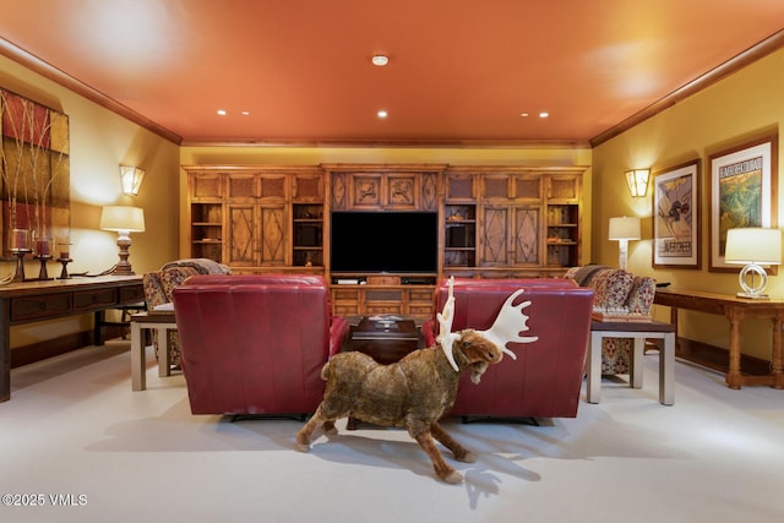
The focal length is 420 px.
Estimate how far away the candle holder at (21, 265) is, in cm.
330.1
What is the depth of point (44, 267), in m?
3.586
